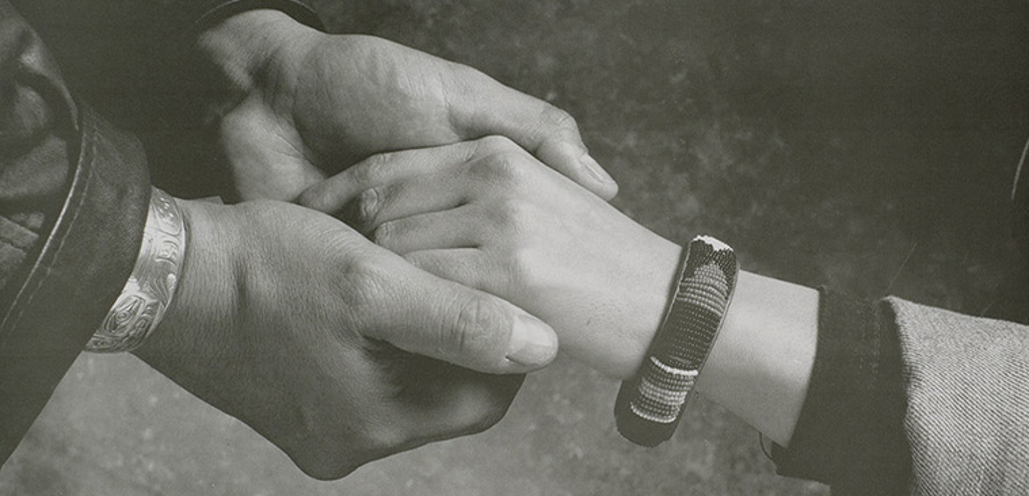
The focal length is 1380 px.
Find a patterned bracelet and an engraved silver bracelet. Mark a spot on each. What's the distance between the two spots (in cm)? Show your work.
Patterned bracelet: at (679, 344), depth ~ 48.8 cm
Engraved silver bracelet: at (147, 281), depth ~ 45.7 cm
Difference across the image ~ 18.2 cm
Depth difference = 48.8 - 45.7 = 3.1 cm
Total distance = sqrt(difference across the image**2 + depth difference**2) = sqrt(18.2**2 + 3.1**2) = 18.5 cm
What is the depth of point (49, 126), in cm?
42.5
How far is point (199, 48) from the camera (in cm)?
56.6
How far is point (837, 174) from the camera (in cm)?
65.7
